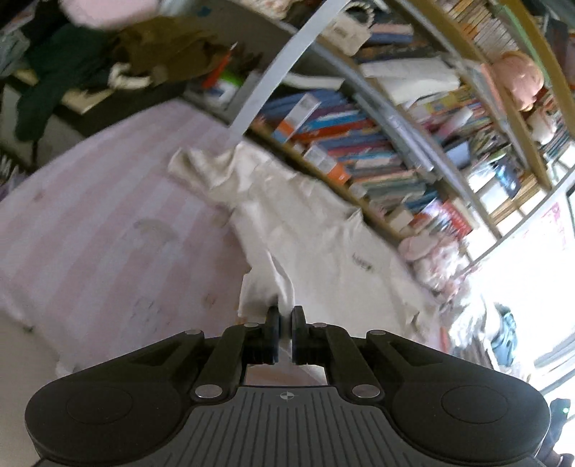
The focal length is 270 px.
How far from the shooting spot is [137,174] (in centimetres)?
34.4

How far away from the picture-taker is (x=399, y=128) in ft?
1.905

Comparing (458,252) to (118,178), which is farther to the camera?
(458,252)

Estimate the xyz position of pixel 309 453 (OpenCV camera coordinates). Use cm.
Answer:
(0.4, 4.0, 4.1)

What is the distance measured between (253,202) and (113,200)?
25.1 cm

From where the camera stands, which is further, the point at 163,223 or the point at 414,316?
the point at 414,316

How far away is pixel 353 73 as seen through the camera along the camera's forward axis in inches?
24.20

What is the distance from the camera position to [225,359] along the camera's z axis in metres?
0.074

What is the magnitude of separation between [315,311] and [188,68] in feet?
1.827

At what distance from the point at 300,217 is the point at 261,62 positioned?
0.528 m

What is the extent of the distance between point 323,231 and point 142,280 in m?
0.402

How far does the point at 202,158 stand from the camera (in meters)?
0.472

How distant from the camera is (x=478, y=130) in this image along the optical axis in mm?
603

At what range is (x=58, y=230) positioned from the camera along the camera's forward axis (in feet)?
0.709

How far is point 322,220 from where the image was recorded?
1.980 ft

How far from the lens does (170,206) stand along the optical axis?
352 millimetres

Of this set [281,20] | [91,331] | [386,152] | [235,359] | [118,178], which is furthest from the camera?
[386,152]

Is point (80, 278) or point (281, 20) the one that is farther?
point (281, 20)

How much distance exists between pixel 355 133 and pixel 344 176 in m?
0.131

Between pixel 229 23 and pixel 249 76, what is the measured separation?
0.310 metres

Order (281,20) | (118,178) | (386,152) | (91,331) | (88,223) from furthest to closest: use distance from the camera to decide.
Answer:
(386,152) → (281,20) → (118,178) → (88,223) → (91,331)

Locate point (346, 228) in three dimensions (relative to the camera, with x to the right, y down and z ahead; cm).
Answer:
(14.6, -4.6, 66.4)

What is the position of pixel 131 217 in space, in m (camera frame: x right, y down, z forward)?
(-0.197, -0.037, 0.296)
